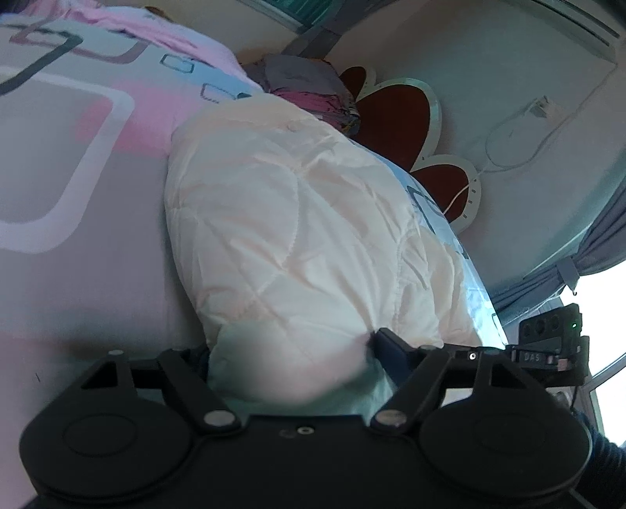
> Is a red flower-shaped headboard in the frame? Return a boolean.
True
